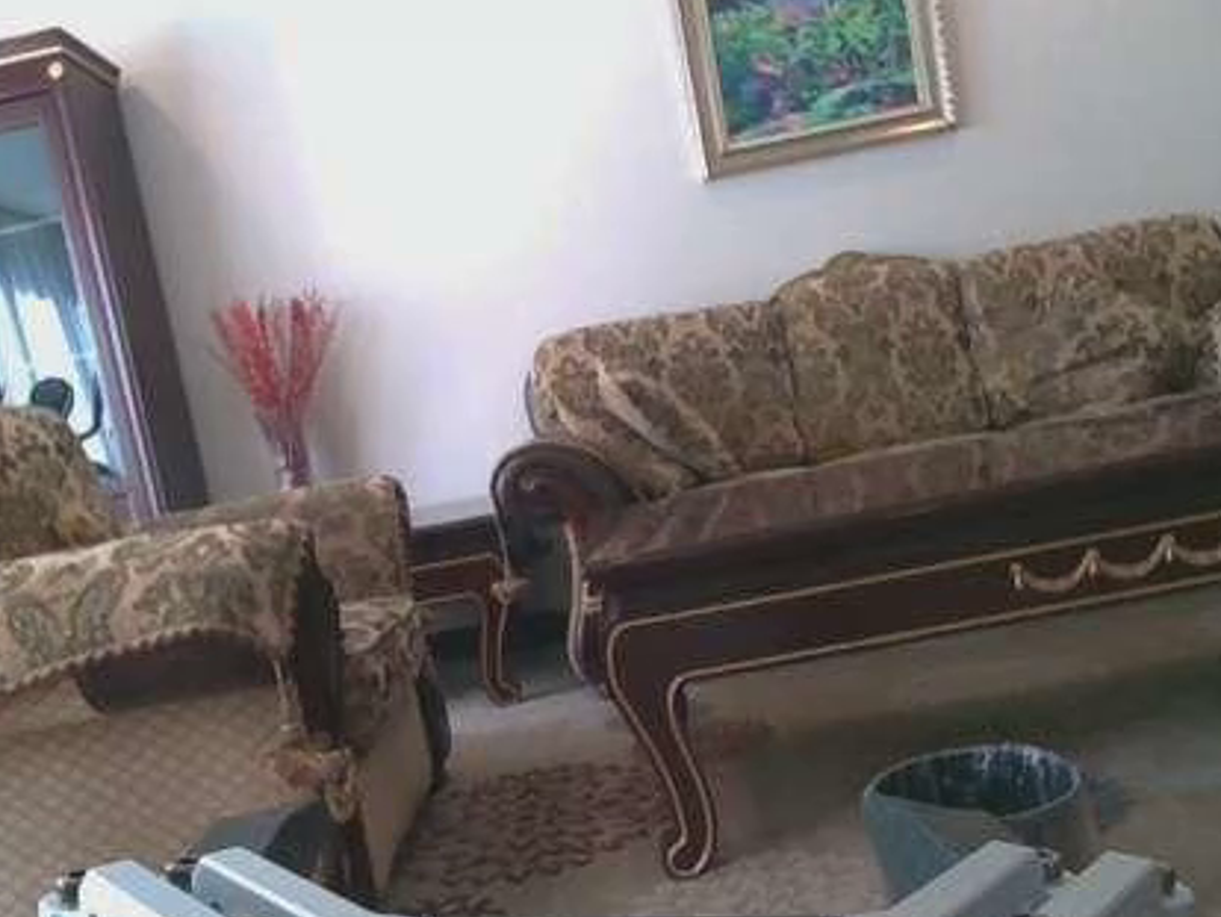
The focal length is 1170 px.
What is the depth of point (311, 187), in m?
3.70
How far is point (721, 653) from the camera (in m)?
1.72
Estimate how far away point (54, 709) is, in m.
1.46
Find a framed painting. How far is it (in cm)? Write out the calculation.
Position in the image: (818, 33)
Endpoints: (688, 72), (942, 20)
Size in pixels = √((942 - 688)² + (72 - 20)²) = 259 px
Physical size ≈ 78.5 cm
Depth = focal length × physical size / size in pixels = 1170 × 78.5 / 259 = 354.6 cm
